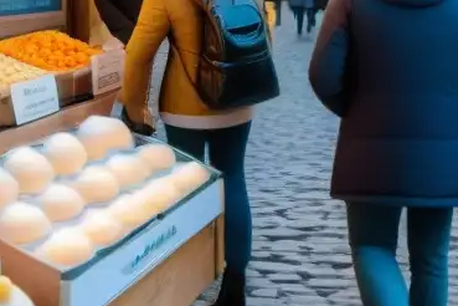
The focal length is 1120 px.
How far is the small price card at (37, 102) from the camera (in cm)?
492.2
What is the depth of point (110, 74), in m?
5.730
